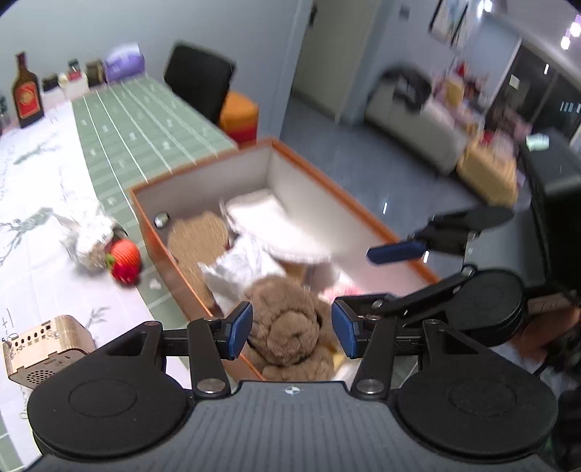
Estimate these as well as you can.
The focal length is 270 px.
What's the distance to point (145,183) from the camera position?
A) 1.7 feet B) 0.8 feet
B
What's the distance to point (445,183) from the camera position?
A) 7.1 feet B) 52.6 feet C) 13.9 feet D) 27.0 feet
A
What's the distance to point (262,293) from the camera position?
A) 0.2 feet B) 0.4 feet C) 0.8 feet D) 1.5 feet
C
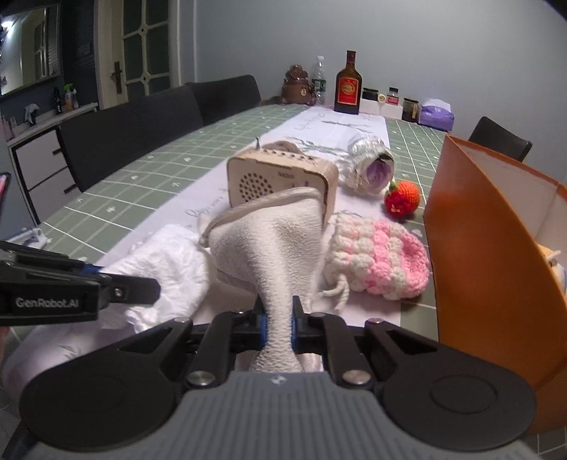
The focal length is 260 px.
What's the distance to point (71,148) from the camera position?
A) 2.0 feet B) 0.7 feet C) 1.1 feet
C
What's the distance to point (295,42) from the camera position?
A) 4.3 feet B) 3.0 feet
B
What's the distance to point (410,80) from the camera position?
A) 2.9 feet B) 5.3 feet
A
